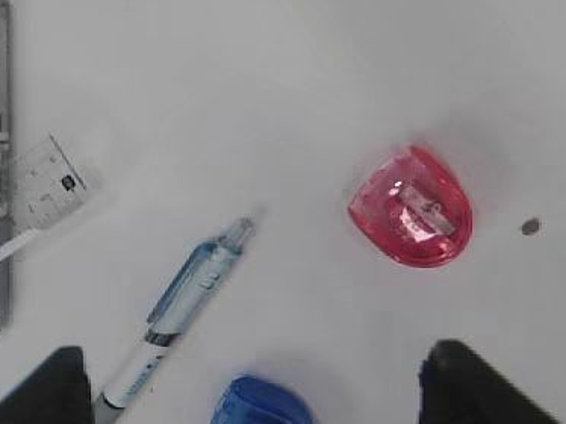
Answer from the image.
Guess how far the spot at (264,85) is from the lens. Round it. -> 0.28 m or so.
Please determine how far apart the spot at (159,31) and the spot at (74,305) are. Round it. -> It's about 0.12 m.
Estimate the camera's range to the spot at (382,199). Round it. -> The depth is 0.27 m.
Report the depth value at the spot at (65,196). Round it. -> The camera is 0.30 m from the spot at (65,196).
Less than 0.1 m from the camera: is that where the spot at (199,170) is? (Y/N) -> N
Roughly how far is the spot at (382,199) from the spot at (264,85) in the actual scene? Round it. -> Straight line: 0.06 m.
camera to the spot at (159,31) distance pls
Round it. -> Approximately 0.28 m.
